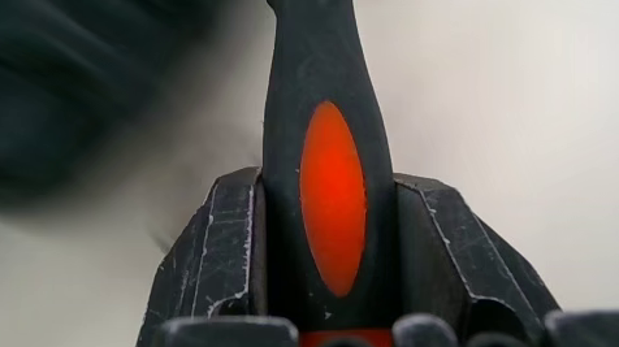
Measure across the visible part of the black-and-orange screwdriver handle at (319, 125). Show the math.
True size ≈ 2.1 cm
Endpoints: (264, 128), (382, 122)
Size in pixels = √((382 − 264)² + (128 − 122)²) = 118 px
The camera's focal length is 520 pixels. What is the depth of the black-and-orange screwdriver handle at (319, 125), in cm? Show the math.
Distance = focal length × true size / size in pixels = 520 × 2.1 / 118 = 9.3 cm
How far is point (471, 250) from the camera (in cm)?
6.8
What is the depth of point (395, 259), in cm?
8.6
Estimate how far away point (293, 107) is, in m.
0.090
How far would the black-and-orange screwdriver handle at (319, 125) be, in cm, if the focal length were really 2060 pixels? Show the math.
Distance = focal length × true size / size in pixels = 2060 × 2.1 / 118 = 36.7 cm
